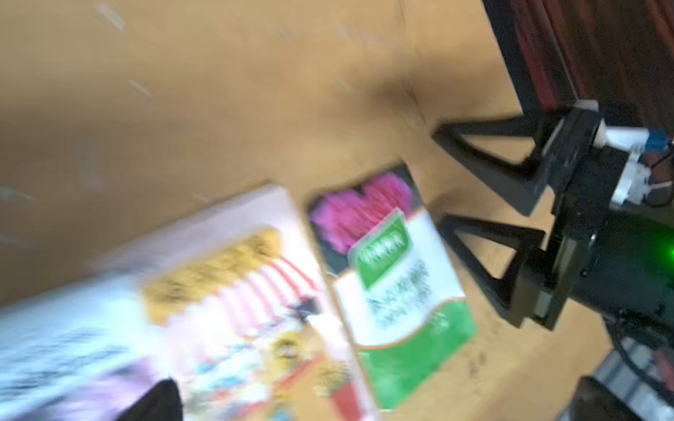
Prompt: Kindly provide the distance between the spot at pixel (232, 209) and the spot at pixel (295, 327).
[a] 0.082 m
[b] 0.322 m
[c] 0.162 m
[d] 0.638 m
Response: [a]

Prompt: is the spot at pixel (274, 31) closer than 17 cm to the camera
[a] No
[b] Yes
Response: [a]

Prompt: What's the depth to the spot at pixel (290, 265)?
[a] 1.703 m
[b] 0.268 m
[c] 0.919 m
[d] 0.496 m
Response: [b]

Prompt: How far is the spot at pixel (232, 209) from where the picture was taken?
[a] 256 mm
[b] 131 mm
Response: [a]

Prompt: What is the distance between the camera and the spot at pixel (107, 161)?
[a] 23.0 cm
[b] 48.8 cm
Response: [a]

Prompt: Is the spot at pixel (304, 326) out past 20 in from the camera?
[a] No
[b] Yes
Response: [a]

